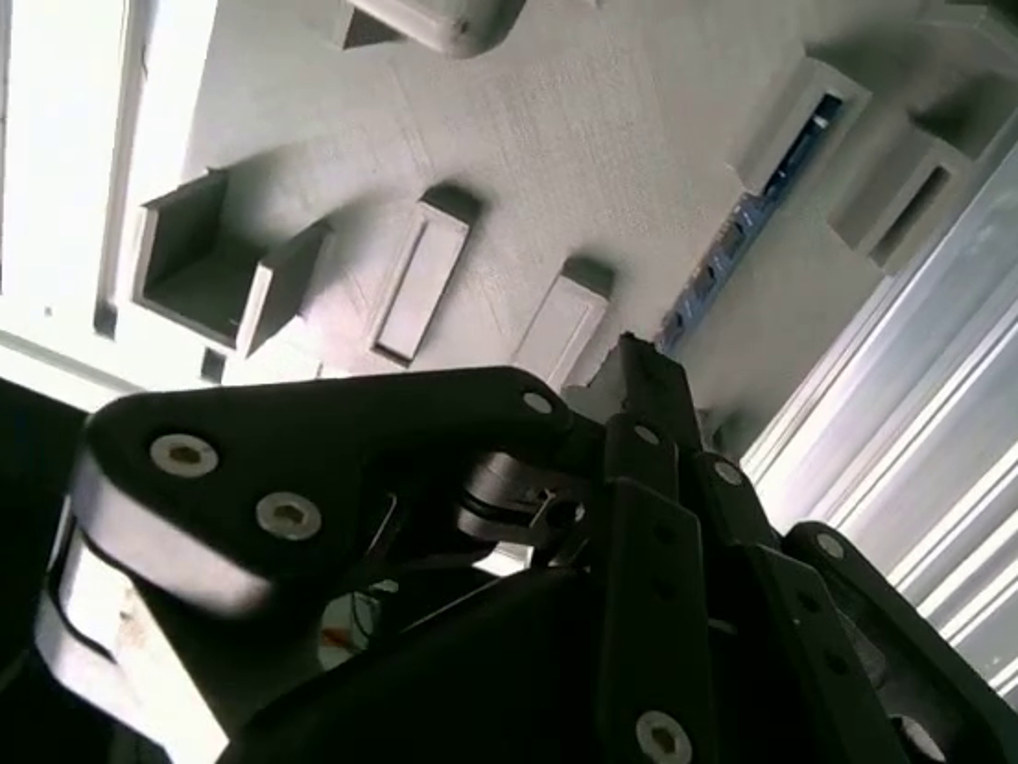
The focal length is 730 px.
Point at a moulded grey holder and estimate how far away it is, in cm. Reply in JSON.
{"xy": [218, 286], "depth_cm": 22.8}
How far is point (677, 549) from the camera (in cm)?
9.6
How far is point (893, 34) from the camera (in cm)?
19.2
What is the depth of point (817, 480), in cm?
27.6
